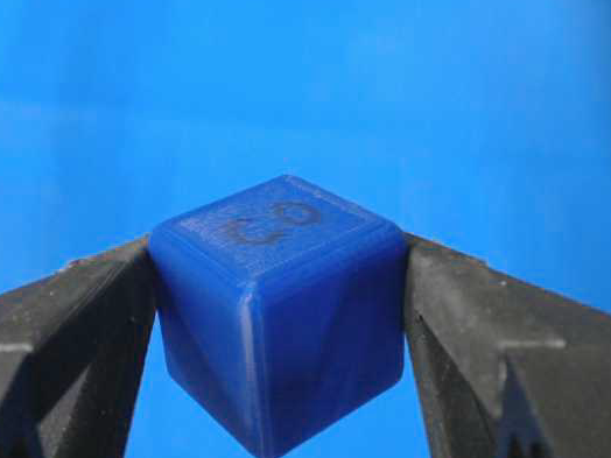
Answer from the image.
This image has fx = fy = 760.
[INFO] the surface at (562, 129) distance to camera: 569 mm
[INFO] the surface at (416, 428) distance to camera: 434 mm
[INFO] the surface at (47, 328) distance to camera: 95 mm
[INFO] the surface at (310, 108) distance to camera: 561 mm
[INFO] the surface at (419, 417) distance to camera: 438 mm
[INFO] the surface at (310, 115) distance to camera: 556 mm
